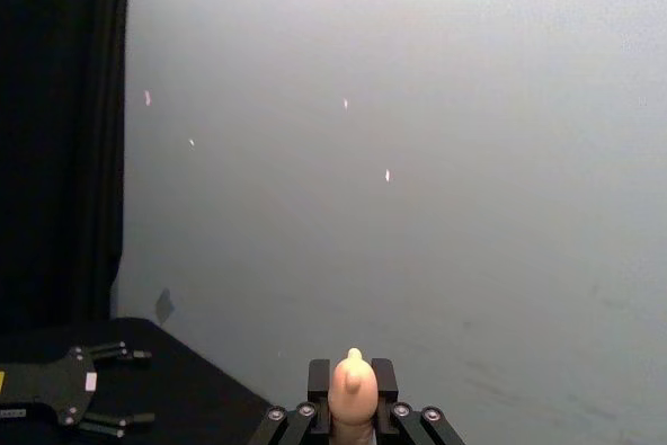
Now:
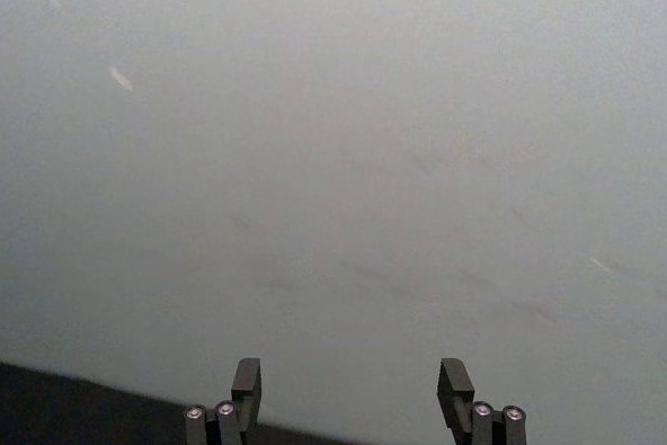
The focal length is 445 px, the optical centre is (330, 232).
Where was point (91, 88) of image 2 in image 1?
[348, 166]
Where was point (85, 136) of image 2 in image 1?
[332, 203]
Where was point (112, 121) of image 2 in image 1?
[358, 195]
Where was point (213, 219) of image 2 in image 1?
[428, 300]
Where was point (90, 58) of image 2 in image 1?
[354, 142]
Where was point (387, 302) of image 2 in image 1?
[598, 436]
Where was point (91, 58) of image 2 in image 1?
[355, 142]
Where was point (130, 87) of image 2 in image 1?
[381, 171]
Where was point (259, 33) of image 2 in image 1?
[515, 146]
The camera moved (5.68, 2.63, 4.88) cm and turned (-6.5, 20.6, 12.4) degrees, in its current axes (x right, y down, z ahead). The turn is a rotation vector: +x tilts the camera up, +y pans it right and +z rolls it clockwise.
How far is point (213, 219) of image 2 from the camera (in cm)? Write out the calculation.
Match in image 1: (428, 300)
Lens distortion: small
Corrected for the turn = (428, 300) rotated by (6.5, -20.6, -12.4) degrees = (274, 243)
Parallax in x = 274 − 213 = 61 px
Pixels from centre = 274 − 330 = -56 px
Depth = (focal length × move right − pixels from centre × move ahead) ÷ parallax = (445 × 5.68 − (-56) × 4.88) ÷ 61 = (2527.6 − (-273.28)) ÷ 61 = 2800.88 ÷ 61 = 45.9 cm
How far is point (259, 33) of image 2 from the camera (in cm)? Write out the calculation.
Match in image 1: (515, 146)
Lens distortion: small
Corrected for the turn = (515, 146) rotated by (6.5, -20.6, -12.4) degrees = (323, 80)
Parallax in x = 323 − 259 = 64 px
Pixels from centre = 323 − 330 = -7 px
Depth = (focal length × move right − pixels from centre × move ahead) ÷ parallax = (445 × 5.68 − (-7) × 4.88) ÷ 64 = (2527.6 − (-34.16)) ÷ 64 = 2561.76 ÷ 64 = 40.0 cm
